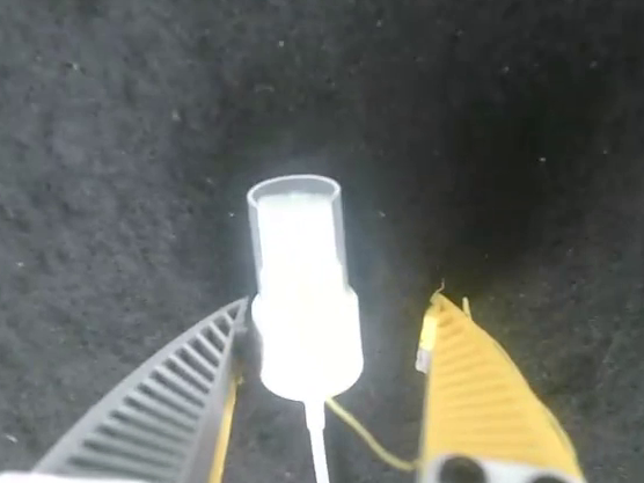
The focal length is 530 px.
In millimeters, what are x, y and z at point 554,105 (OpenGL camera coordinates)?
(46, 27, -105)

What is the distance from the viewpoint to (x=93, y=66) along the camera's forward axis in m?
0.095

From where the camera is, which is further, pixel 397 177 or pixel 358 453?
pixel 358 453

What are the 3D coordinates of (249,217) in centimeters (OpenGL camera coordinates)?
(-1.5, 0.5, -10.8)

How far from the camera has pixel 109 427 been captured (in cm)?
8.7

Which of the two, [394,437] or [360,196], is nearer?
[360,196]

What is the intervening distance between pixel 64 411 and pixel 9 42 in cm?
8.7

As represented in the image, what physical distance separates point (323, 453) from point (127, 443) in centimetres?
7.0

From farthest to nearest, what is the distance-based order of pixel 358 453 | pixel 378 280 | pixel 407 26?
pixel 358 453, pixel 378 280, pixel 407 26

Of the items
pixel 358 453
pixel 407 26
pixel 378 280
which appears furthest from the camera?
pixel 358 453

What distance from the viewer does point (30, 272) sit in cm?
11.3

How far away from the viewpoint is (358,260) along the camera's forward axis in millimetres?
117

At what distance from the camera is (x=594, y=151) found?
0.360 ft

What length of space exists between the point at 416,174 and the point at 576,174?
0.034 m

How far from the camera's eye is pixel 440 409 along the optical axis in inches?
3.62

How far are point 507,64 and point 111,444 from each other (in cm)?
9.6

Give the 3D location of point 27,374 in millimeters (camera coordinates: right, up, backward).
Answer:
(-70, -32, -125)

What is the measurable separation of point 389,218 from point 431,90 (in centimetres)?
2.7

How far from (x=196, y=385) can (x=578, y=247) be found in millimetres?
87

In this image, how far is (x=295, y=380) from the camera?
0.342ft

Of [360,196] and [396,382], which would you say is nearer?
[360,196]

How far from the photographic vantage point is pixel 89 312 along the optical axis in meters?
0.118

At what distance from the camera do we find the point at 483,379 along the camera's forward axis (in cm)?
9.8
